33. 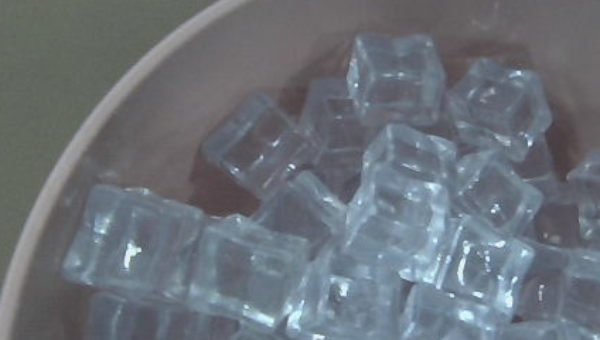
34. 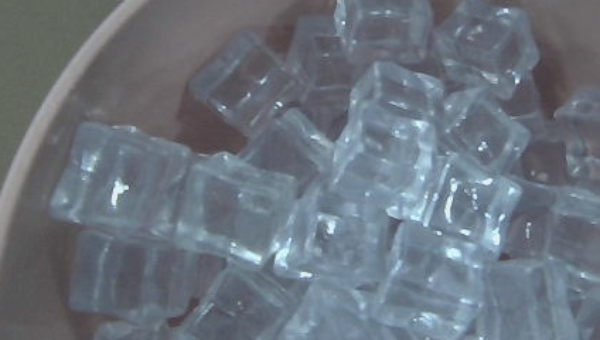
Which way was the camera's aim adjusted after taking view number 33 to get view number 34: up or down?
down
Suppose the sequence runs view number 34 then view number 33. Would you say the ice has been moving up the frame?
no
